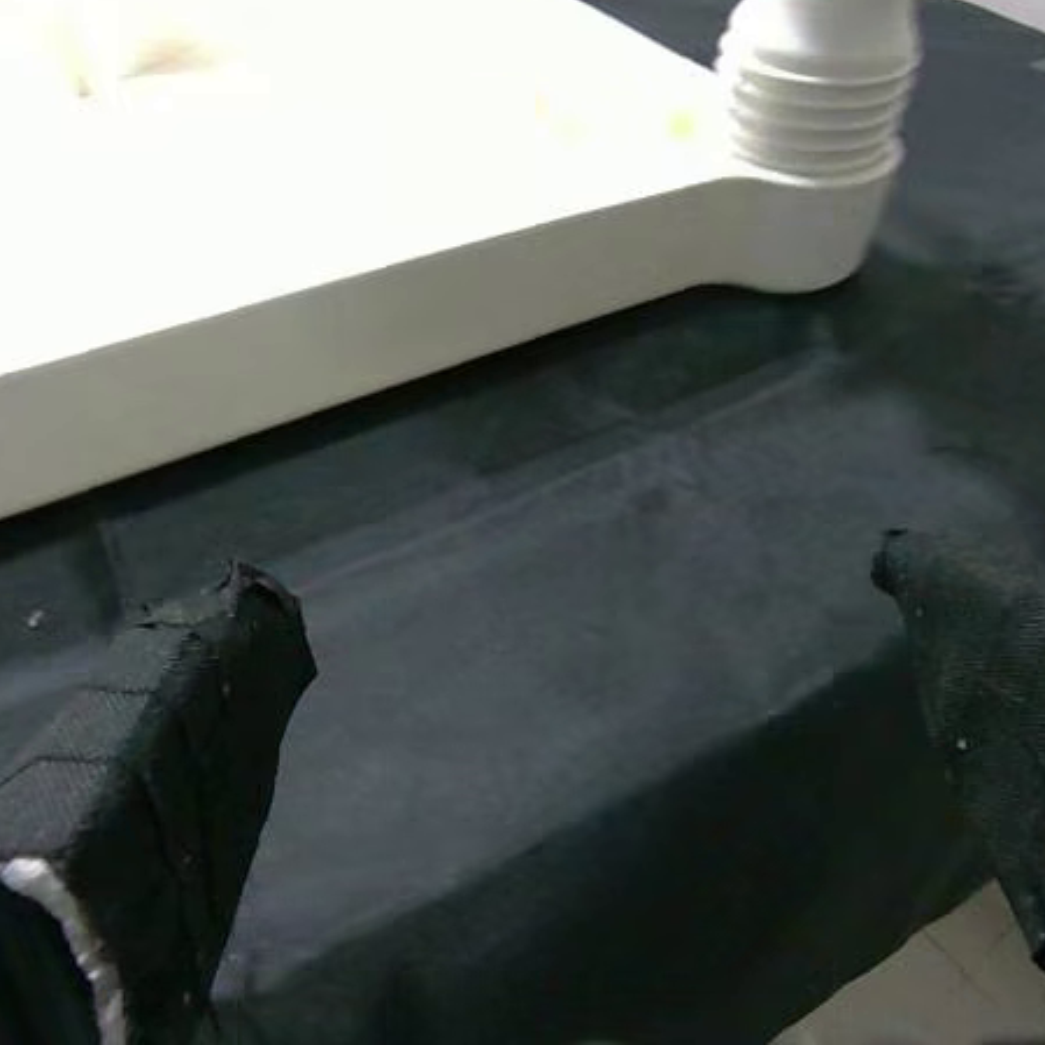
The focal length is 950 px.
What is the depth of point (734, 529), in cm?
21.2
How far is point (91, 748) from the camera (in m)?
0.068
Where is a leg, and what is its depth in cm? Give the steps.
Pixel: (815, 94)
Endpoints: (719, 44), (919, 59)
Apparent size = √((919 − 719)² + (59 − 44)²) = 201 px
Actual size ≈ 5.1 cm
Depth = focal length × actual size ÷ apparent size = 950 × 5.1 ÷ 201 = 24.1 cm
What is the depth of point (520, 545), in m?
0.207
